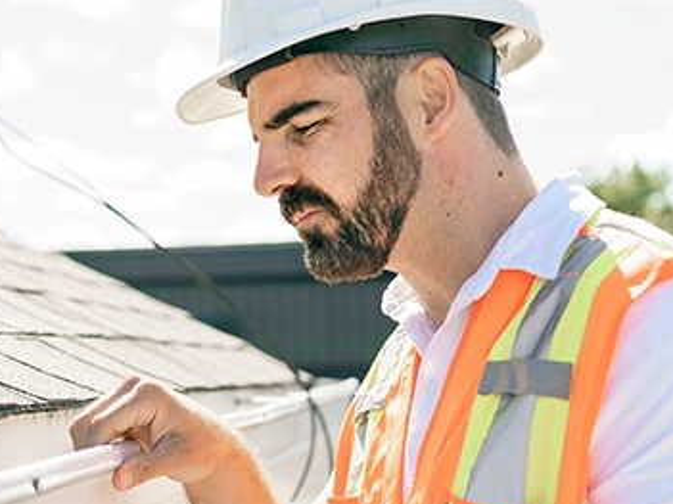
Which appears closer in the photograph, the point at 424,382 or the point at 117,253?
the point at 424,382

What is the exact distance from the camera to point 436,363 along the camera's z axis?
2.27 metres

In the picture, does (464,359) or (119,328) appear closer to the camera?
(464,359)

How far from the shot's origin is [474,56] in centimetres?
240

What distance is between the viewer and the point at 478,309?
215 centimetres

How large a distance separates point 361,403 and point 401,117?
25.3 inches

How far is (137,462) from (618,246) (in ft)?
2.98

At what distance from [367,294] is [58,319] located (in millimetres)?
18184

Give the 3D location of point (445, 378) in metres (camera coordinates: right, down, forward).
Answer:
(0.16, 0.19, 2.14)

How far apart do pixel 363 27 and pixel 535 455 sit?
816 millimetres

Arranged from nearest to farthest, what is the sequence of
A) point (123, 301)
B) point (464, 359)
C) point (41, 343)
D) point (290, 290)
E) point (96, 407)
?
point (464, 359) < point (96, 407) < point (41, 343) < point (123, 301) < point (290, 290)

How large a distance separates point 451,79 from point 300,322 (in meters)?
20.5

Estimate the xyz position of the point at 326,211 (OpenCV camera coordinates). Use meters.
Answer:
(-0.02, -0.07, 2.37)

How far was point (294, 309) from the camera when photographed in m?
22.9

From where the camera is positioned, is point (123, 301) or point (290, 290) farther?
point (290, 290)

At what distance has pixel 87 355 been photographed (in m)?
3.47

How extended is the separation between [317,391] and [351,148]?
9.11 ft

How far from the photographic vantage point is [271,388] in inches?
196

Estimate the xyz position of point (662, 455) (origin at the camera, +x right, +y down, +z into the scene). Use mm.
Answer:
(401, 254, 1782)

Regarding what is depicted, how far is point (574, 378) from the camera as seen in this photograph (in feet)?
6.16

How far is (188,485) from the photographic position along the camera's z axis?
8.57 feet

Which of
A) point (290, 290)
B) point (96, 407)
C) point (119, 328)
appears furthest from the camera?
point (290, 290)

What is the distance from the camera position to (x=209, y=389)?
4141 millimetres
